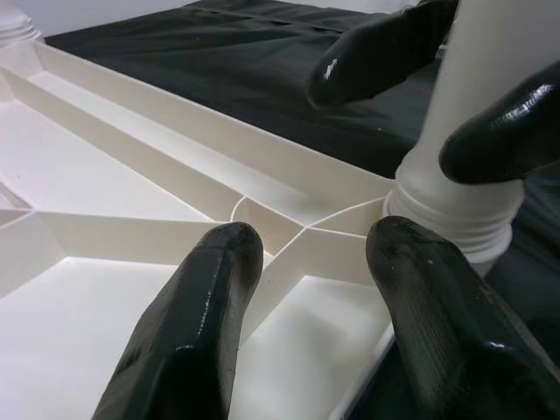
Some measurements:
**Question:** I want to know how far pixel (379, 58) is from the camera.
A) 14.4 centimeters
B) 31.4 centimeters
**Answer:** A

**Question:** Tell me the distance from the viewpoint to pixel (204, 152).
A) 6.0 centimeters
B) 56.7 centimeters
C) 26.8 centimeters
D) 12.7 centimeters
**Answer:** C

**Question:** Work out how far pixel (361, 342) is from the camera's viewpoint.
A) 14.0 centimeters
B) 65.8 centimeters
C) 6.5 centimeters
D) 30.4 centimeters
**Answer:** A

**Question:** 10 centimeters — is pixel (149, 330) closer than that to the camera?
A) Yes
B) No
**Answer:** A

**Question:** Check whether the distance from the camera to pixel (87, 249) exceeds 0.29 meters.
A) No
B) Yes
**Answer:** A

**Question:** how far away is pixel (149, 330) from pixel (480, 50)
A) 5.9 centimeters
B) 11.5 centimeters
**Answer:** B

